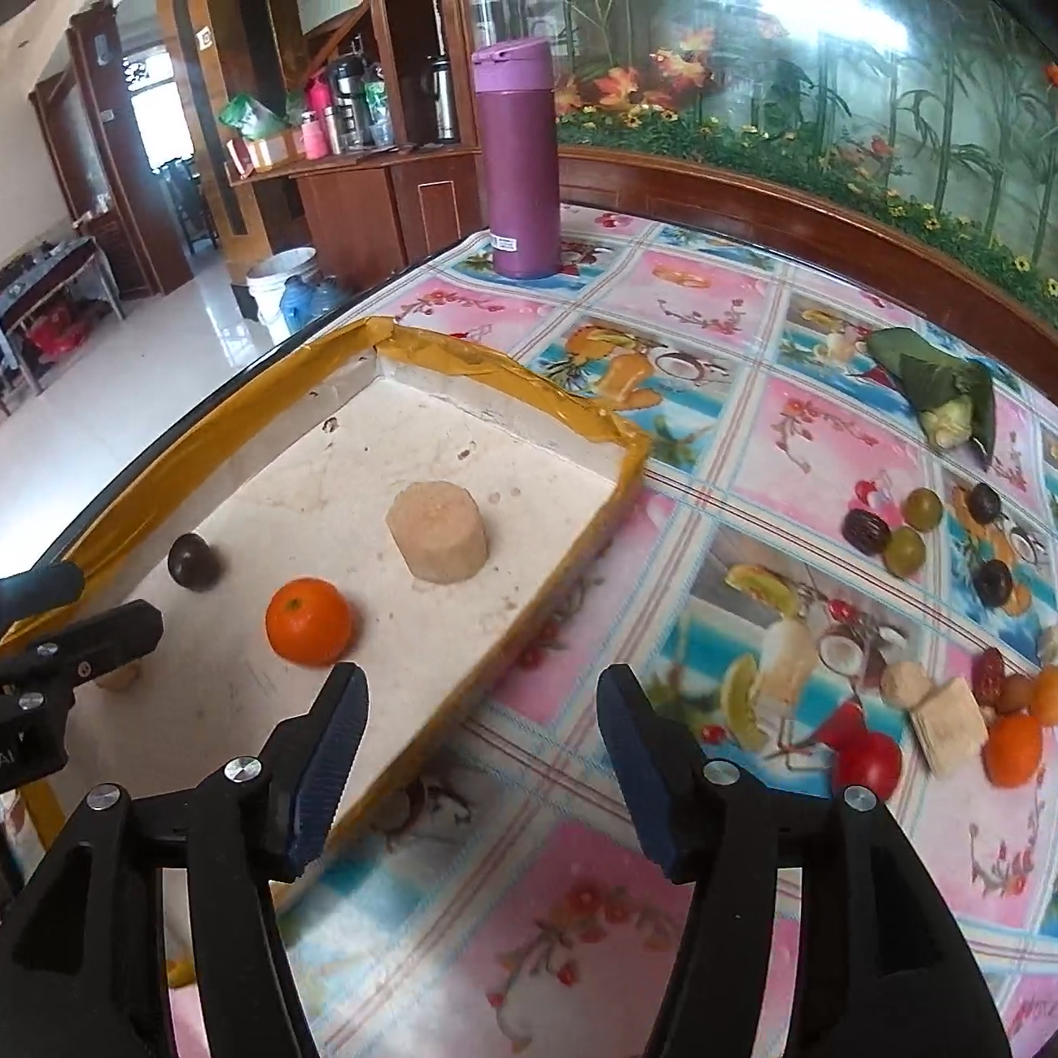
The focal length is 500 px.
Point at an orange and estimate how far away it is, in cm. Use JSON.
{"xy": [310, 618], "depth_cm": 17.7}
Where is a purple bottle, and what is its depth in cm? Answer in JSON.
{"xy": [531, 185], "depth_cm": 32.7}
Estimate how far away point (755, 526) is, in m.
0.214
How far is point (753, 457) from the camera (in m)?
0.240
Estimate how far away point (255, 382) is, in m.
0.240
